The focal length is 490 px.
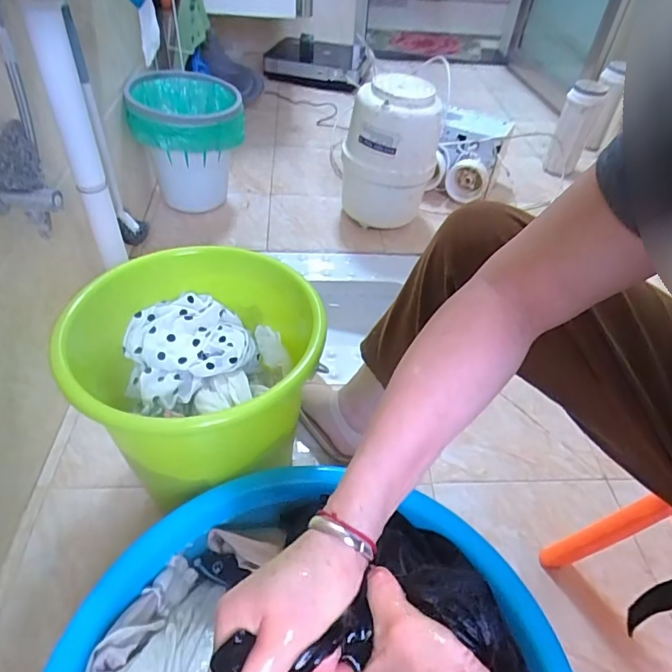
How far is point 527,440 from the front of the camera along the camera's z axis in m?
0.861

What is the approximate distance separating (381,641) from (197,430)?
285 millimetres

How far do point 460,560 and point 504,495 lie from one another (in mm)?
261

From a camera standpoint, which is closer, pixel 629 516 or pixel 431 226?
pixel 629 516

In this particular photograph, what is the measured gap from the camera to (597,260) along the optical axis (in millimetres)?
302

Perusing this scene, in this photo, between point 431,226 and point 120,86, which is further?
point 431,226

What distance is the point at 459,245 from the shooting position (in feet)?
1.651

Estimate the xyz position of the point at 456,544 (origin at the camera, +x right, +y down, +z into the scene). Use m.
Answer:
(0.140, 0.243, 0.566)

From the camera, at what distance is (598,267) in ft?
1.004

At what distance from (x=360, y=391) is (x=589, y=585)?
429mm

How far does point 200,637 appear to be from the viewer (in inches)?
19.72

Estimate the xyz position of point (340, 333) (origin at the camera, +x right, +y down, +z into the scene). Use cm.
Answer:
(1.0, -0.7, 122.2)

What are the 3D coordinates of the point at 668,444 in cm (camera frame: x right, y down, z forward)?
(28.5, 9.3, 41.6)

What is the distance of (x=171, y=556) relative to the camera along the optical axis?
1.801 ft

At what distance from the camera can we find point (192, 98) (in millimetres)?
1230

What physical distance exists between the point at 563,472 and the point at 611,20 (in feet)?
5.336

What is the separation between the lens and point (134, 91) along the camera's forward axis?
107.5 cm

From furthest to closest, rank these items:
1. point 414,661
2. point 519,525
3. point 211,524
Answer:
1. point 519,525
2. point 211,524
3. point 414,661

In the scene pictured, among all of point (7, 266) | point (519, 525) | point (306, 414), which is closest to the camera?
point (7, 266)

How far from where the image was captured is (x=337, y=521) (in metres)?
0.297

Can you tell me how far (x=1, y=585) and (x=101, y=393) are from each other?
0.284 meters

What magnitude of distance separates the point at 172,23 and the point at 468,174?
930mm

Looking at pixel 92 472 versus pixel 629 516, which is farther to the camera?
pixel 92 472
